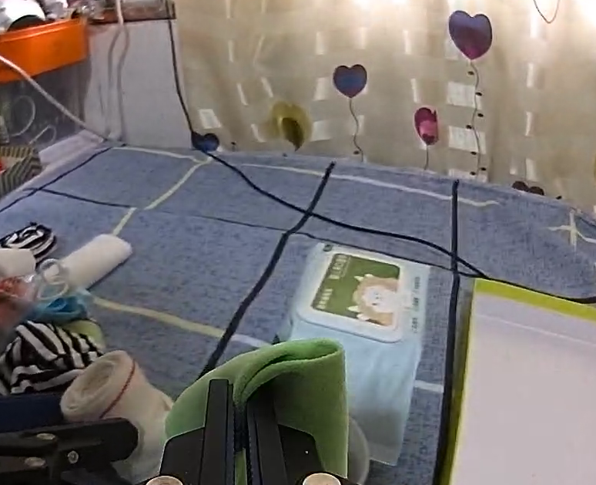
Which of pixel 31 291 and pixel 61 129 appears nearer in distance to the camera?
pixel 31 291

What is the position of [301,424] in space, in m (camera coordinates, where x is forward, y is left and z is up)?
(0.106, -0.002, -0.042)

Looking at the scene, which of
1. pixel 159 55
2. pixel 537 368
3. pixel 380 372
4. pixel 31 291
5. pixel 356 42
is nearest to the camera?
pixel 380 372

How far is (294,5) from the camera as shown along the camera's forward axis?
0.56m

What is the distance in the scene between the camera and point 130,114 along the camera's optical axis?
781mm

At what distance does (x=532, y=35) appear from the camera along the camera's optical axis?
1.594 ft

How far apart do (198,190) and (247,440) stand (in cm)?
48.6

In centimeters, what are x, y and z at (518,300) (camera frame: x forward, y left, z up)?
(36.5, -18.7, -4.5)

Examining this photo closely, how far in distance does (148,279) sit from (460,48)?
0.49 m

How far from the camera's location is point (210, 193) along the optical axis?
55.1 centimetres

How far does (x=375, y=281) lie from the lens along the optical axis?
0.30 metres

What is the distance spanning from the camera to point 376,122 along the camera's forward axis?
2.026ft

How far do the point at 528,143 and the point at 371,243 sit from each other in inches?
10.97

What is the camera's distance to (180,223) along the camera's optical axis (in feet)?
1.54

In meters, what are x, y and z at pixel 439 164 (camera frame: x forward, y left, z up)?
(0.622, -0.194, 0.106)

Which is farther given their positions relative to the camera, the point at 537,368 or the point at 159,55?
the point at 159,55

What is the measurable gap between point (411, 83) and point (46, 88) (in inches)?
22.56

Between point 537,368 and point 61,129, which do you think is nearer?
point 537,368

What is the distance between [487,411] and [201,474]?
0.884ft

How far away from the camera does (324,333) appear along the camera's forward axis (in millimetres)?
258

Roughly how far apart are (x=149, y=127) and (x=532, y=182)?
0.62 m

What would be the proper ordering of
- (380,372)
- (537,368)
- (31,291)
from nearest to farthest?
(380,372), (31,291), (537,368)

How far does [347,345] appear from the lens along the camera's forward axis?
256mm
